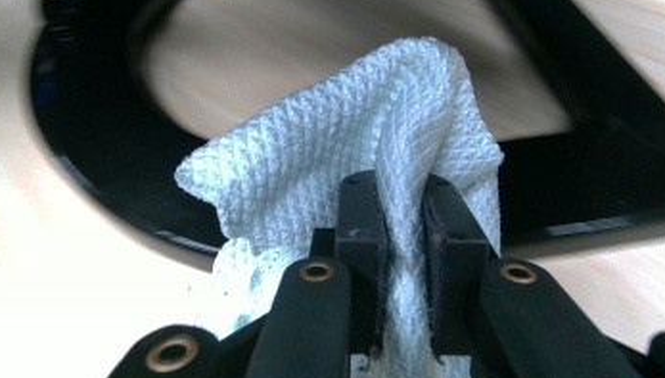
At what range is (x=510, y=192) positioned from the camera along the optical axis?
13.0 cm

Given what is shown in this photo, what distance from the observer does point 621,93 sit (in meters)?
0.15

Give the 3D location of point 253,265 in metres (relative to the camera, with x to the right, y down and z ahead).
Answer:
(-0.017, 0.017, 0.094)

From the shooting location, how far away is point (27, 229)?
148 mm

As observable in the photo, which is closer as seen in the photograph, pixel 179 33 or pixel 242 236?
pixel 242 236

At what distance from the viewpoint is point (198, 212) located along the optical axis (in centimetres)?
11.6

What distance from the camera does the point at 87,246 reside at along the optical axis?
14.1cm

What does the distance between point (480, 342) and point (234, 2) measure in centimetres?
21.8

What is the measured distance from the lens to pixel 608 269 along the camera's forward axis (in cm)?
11.9

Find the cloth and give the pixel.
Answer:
[349, 146]

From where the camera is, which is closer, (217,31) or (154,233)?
(154,233)

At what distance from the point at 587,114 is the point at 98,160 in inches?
6.94

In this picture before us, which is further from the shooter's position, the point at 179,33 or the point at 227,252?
the point at 179,33

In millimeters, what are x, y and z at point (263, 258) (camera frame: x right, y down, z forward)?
(-15, 15, 94)

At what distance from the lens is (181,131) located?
0.15 m

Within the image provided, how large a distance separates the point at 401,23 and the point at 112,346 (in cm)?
17.8

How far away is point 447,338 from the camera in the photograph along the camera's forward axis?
74 millimetres
